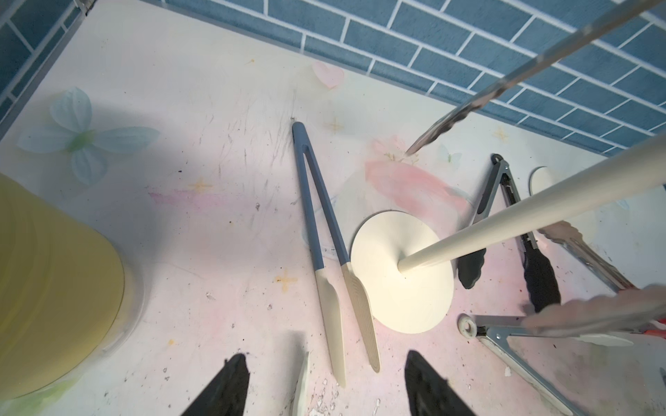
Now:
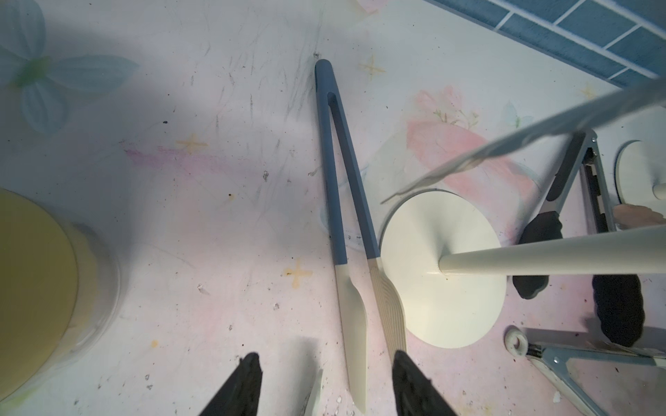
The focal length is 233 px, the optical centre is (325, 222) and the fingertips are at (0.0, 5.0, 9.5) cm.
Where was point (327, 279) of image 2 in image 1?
[309, 283]
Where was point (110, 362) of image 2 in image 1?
[135, 359]
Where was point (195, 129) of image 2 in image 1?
[203, 175]
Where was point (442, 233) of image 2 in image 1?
[398, 242]
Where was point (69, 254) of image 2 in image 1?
[116, 271]
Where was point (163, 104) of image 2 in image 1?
[178, 158]
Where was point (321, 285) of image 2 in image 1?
[305, 288]
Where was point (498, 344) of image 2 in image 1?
[453, 328]
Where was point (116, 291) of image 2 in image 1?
[141, 301]
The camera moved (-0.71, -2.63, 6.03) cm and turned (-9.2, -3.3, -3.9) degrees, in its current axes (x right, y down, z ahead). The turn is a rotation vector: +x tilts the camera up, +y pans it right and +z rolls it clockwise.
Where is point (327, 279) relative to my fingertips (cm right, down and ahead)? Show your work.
In image 1: (309, 283)
Lens distortion: small
With the camera's turn undone = (309, 283) rotated by (9.2, 3.3, 3.9) degrees = (320, 243)
Shift in y = 243 - 279 = -36 px
Pixels from centre = 243 - 222 = 21 px
Depth = (focal length · move down - pixels from centre · move ahead) / shift = (233 · (-2.63) - 21 · 6.03) / (-36) = (-612.79 - 126.63) / (-36) = -739.42 / (-36) = 20.5 cm
Right of the camera ≈ 0.1 cm
Down from the camera ≈ 4.7 cm
Offset = (right, down, depth) - fingertips = (0.1, 4.7, 20.5) - (0.0, 5.0, 9.5) = (0.1, -0.3, 11.0) cm
Would closing now pinch that exact spot? no
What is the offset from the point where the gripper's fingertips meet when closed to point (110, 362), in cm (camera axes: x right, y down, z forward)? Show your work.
In image 1: (135, 359)
Lens distortion: small
With the camera's turn undone = (135, 359) rotated by (9.2, 3.3, 3.9) degrees = (162, 297)
Shift in y = 297 - 362 = -65 px
Pixels from centre = 297 - 222 = 75 px
Depth = (focal length · move down - pixels from centre · move ahead) / shift = (233 · (-2.63) - 75 · 6.03) / (-65) = (-612.79 - 452.25) / (-65) = -1065.04 / (-65) = 16.4 cm
Right of the camera ≈ -15.2 cm
Down from the camera ≈ 9.2 cm
Offset = (right, down, depth) - fingertips = (-15.2, 9.2, 16.4) - (0.0, 5.0, 9.5) = (-15.2, 4.2, 6.9) cm
Would closing now pinch that exact spot? no
